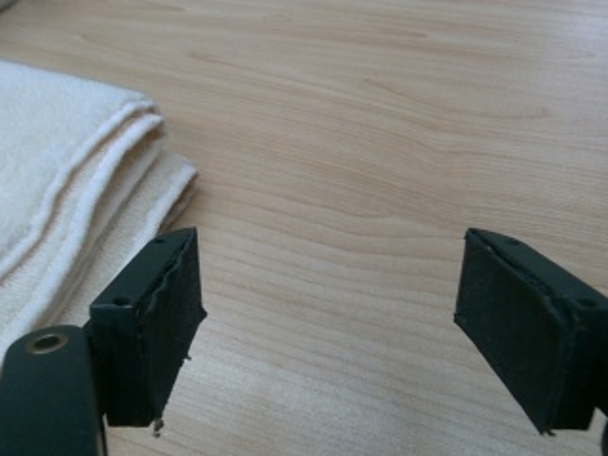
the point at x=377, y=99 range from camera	23 cm
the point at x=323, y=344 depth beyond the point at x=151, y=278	7 cm
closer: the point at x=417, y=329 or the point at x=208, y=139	the point at x=417, y=329
